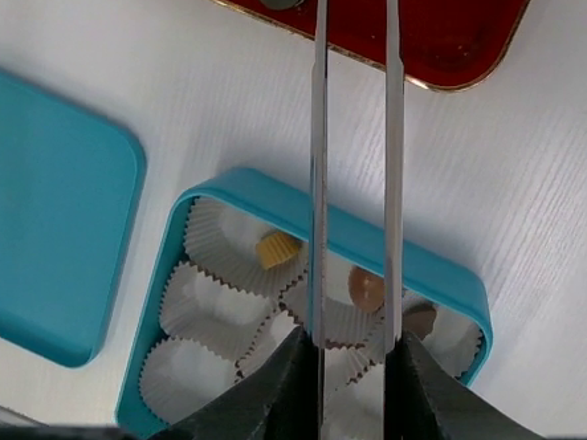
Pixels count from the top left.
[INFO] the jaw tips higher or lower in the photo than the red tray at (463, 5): Lower.
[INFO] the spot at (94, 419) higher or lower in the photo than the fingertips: Lower.
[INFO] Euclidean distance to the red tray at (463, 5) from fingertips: 8 in.
